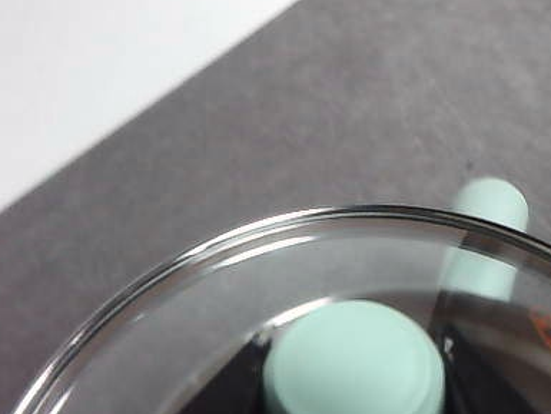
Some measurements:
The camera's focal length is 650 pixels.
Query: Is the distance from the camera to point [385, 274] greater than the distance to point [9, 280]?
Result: No.
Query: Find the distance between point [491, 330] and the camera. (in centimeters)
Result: 17.1 cm.
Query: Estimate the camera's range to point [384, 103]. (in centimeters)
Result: 53.3 cm.
